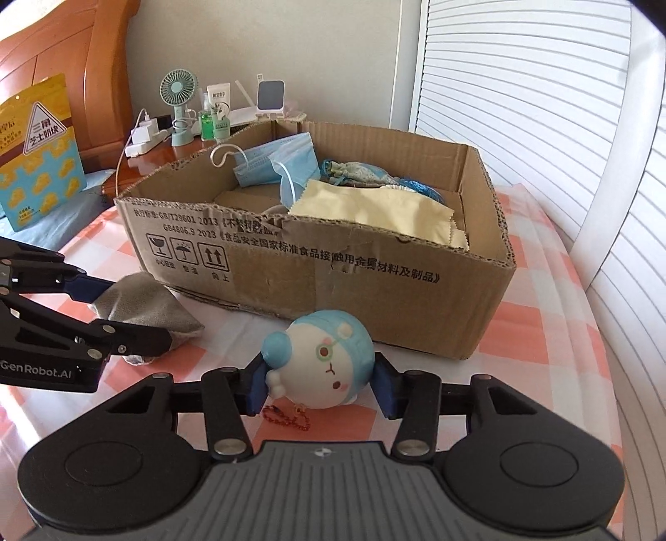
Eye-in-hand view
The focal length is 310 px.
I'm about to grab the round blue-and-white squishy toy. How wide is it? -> Looks like 0.045 m.
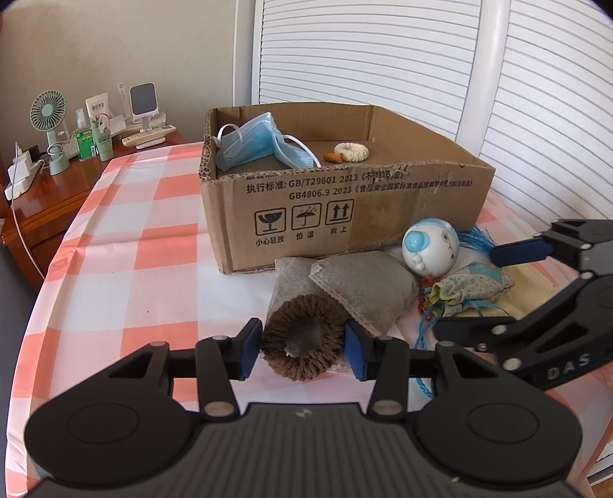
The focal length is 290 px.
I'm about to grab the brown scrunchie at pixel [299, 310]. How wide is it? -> Looks like 0.035 m.
